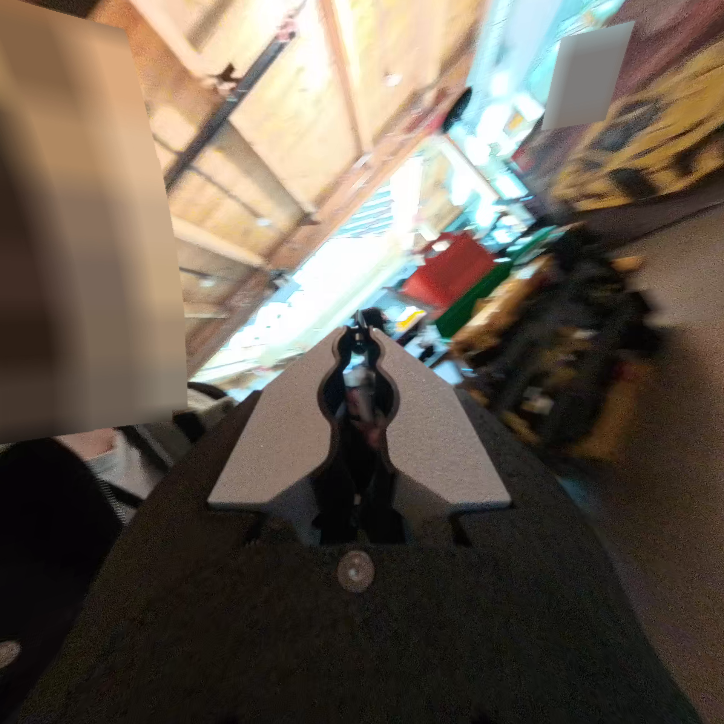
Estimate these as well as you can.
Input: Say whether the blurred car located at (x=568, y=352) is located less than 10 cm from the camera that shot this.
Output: no
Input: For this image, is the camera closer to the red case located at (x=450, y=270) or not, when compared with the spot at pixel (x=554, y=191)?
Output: no
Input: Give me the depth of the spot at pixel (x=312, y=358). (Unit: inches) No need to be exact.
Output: roughly 4 in
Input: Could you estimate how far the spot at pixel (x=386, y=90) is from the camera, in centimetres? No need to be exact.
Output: roughly 436 cm
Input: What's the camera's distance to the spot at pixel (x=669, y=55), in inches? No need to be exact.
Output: roughly 13 in
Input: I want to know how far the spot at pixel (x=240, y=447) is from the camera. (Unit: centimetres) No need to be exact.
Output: roughly 8 cm
